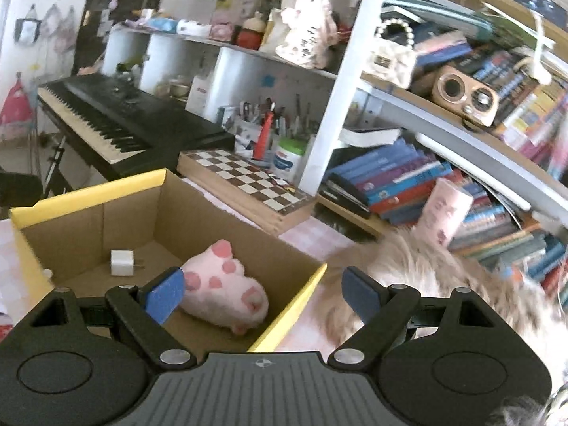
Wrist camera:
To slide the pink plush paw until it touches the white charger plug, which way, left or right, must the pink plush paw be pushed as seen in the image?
left
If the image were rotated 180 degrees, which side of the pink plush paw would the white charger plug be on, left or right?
right
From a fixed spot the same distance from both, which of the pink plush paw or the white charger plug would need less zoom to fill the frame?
the pink plush paw
